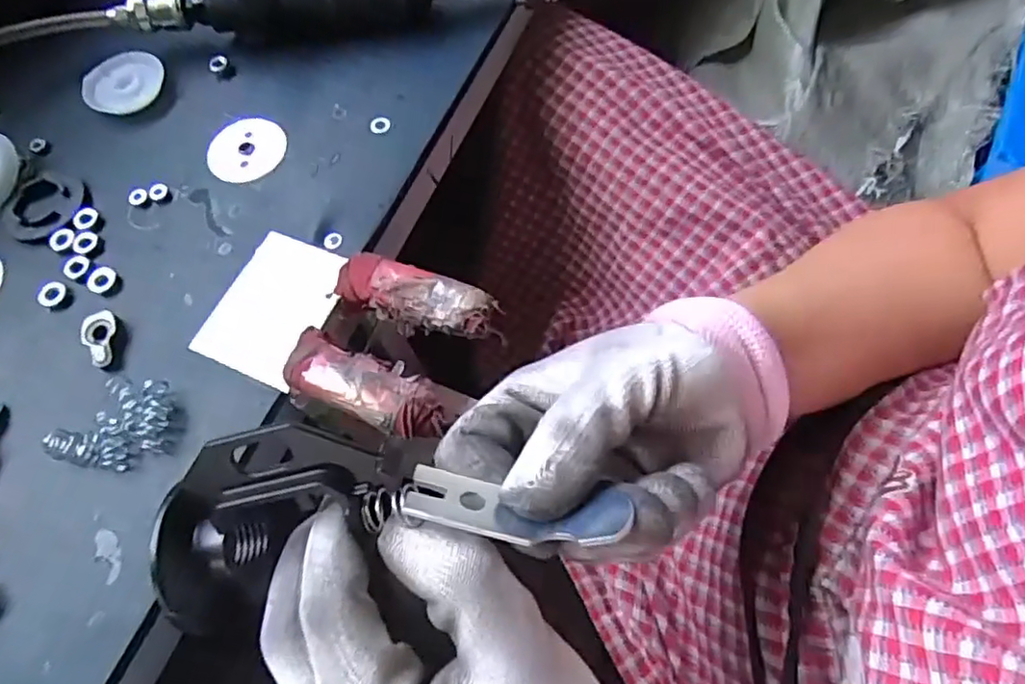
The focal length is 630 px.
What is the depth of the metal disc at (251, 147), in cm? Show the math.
Endpoints: (207, 151), (286, 151)
Real size ~ 4.7 cm
Size in pixels = 286 - 207 = 79 px
Depth = focal length * real size / size in pixels = 630 * 4.7 / 79 = 37.5 cm
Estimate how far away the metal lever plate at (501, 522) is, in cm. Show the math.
Endpoints: (399, 499), (634, 524)
Real size ~ 6.7 cm
Size in pixels = sqrt((634 - 399)**2 + (524 - 499)**2) = 236 px
Depth = focal length * real size / size in pixels = 630 * 6.7 / 236 = 17.9 cm
